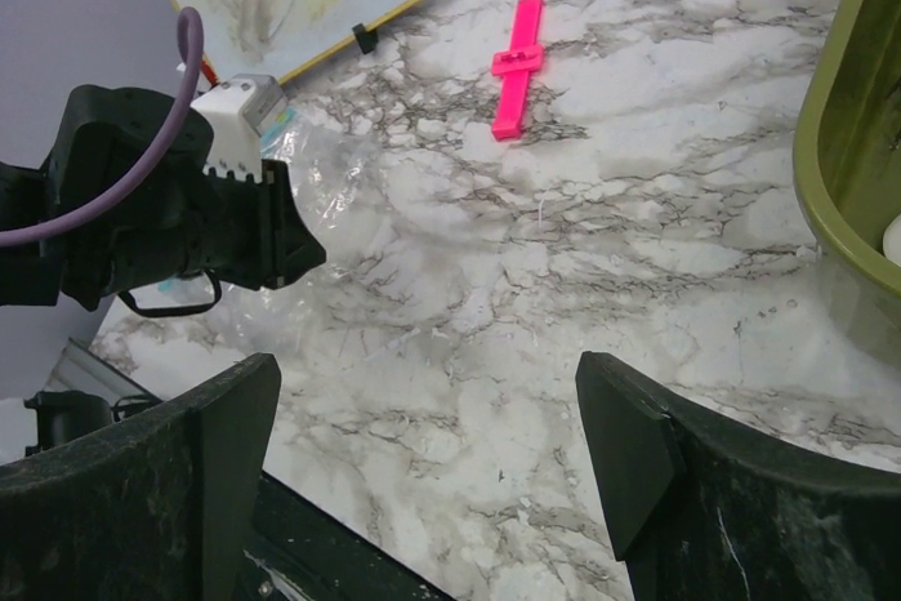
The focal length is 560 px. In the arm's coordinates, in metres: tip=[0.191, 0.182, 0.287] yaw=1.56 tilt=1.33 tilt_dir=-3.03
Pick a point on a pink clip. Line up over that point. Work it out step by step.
Pink clip: at (520, 59)
Spot straight below the gripper: (632, 470)
Error right in the image ≈ -0.045 m
Error up in the image ≈ 0.369 m
Image right, in the arm's axes = (cos(yaw), sin(yaw)) = (cos(1.56), sin(1.56)) = (0.011, 1.000)
Image up, in the arm's axes = (-sin(yaw), cos(yaw)) = (-1.000, 0.011)
Move = error right × image right + error up × image up = -0.045 × (0.011, 1.000) + 0.369 × (-1.000, 0.011) = (-0.369, -0.041) m
Target = tip + move = (0.191, 0.182) + (-0.369, -0.041) = (-0.178, 0.141) m
Distance to move = √((-0.369)² + (-0.041)²) = 0.371 m
Lined up before the move (within 0.02 m)? 0.371 ≥ 0.02, so no
